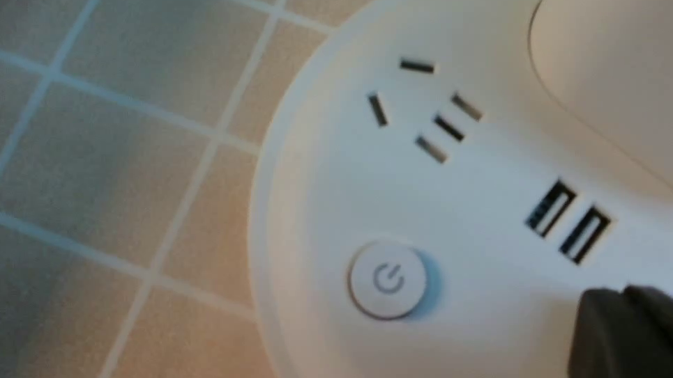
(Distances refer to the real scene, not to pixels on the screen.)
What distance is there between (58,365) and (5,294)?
2.2 cm

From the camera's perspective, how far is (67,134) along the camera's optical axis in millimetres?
172

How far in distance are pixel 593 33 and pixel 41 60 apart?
0.14m

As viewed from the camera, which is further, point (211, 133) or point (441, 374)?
point (211, 133)

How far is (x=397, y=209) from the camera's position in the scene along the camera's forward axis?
129 mm

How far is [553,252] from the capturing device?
12.6 centimetres

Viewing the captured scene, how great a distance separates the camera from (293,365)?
0.422 feet

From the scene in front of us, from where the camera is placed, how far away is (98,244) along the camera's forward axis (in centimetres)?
16.5

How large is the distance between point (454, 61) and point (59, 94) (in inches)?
4.17

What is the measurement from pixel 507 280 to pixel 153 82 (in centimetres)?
10.8

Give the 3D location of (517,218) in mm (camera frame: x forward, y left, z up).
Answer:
(128, -37, -6)

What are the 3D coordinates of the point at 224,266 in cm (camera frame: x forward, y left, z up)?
(16.3, 2.8, -2.0)

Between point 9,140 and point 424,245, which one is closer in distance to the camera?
point 424,245

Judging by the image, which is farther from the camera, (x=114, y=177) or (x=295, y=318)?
(x=114, y=177)

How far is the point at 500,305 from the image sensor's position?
125mm

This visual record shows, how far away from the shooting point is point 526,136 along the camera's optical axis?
0.432ft

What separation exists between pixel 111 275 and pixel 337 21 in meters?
0.09

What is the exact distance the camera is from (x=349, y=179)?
5.18 inches

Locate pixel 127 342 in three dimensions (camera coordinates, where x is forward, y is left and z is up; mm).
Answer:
(160, 50, -38)

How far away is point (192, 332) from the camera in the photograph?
0.16 m

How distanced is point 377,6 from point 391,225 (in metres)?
0.05
